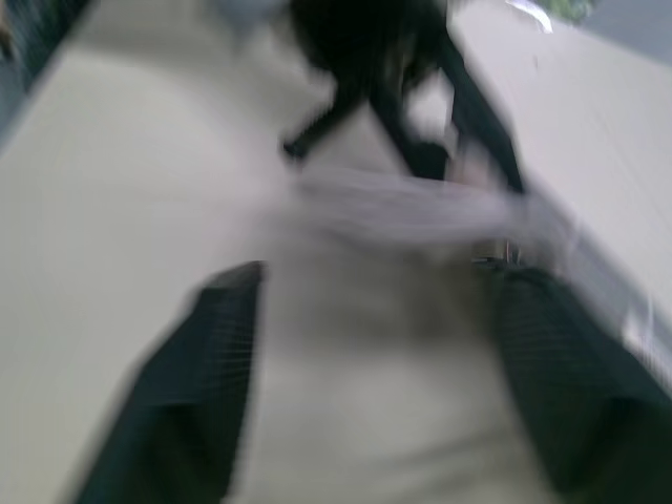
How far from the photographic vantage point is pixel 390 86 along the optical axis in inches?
5.90

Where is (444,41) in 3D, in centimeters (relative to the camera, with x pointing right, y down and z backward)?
(4.2, -7.7, -15.0)

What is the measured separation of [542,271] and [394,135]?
0.091 m

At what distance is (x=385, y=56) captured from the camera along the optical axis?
5.73 inches

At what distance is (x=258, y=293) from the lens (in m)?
0.090

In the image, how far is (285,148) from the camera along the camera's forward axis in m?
0.175

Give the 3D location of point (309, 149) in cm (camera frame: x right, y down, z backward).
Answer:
(-0.9, -4.2, -17.1)

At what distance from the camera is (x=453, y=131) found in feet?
0.500

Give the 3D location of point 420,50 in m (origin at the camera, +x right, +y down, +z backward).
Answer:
(0.033, -0.073, -0.150)

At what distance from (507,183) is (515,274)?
2.57 inches

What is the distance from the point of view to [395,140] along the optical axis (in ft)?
0.521

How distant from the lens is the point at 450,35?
152 mm

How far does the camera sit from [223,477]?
0.069 m

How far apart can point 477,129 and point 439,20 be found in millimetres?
42

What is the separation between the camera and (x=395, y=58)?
0.147 meters
